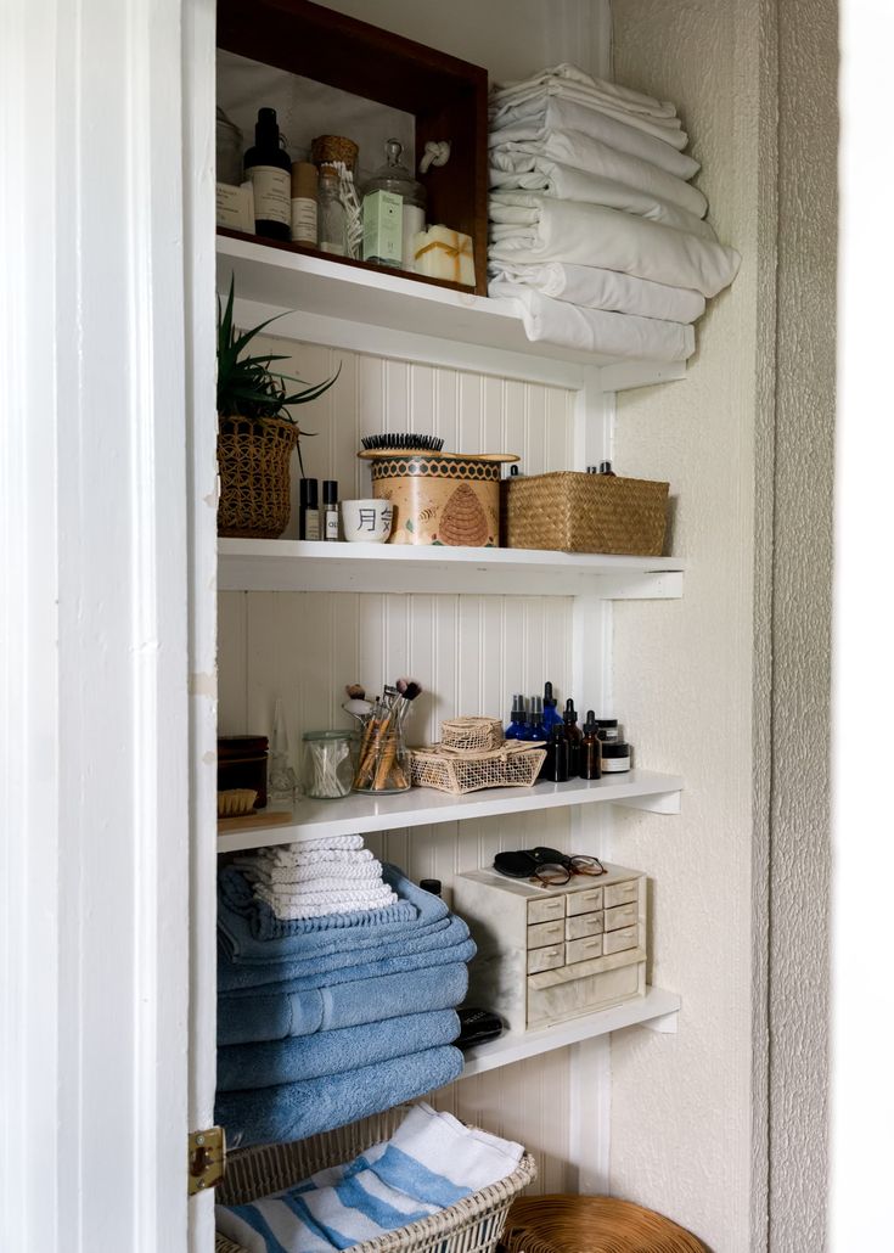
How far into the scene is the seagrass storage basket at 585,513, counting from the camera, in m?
2.165 meters

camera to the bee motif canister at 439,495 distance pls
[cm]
207.1 centimeters

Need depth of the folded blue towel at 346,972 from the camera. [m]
1.898 meters

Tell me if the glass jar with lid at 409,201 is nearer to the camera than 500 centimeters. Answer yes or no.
yes

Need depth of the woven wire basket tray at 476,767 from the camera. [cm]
215.4 centimeters

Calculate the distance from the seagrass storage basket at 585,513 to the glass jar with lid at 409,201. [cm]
49.9 centimeters

